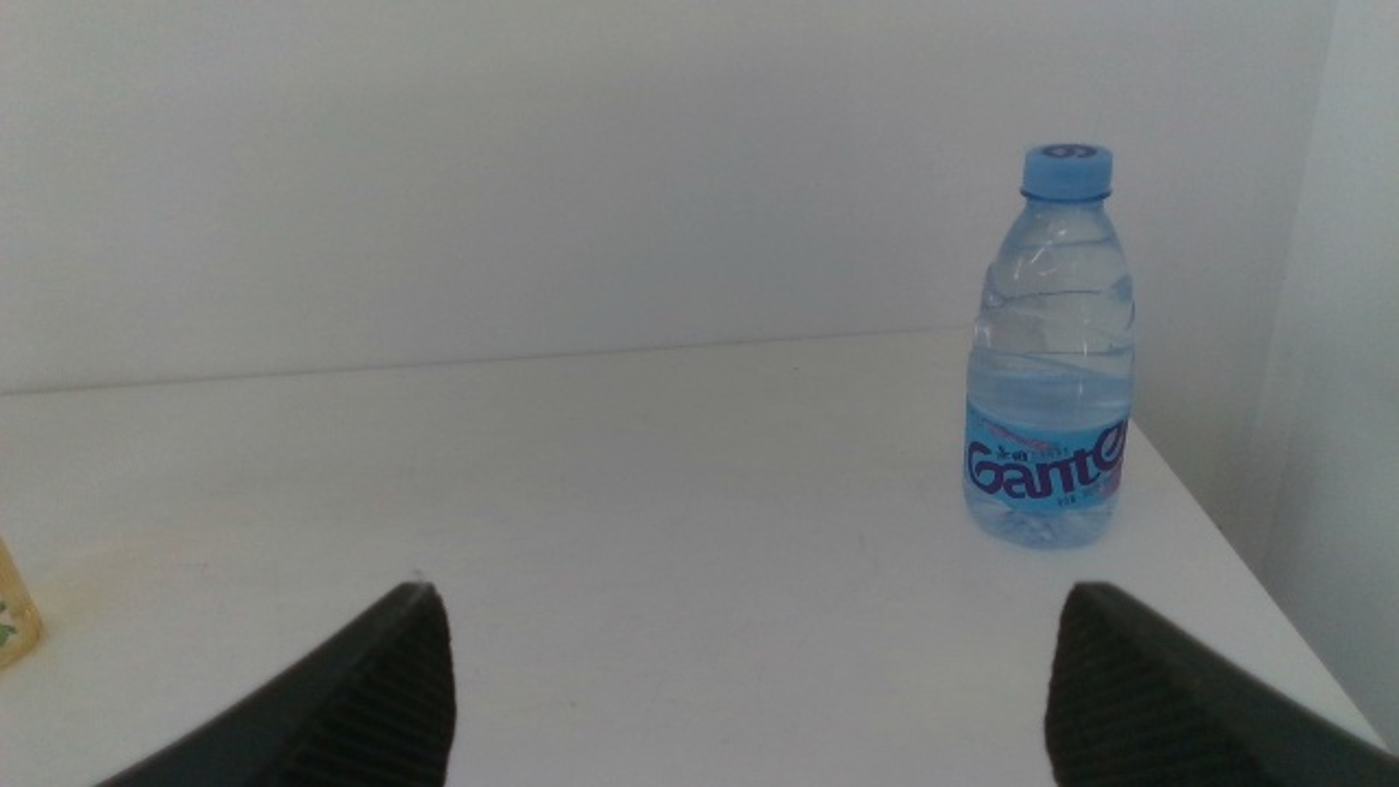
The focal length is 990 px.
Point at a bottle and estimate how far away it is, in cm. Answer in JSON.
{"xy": [1052, 342], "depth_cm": 37.8}
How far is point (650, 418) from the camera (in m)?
0.547
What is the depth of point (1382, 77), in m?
0.496
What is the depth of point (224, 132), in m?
0.561
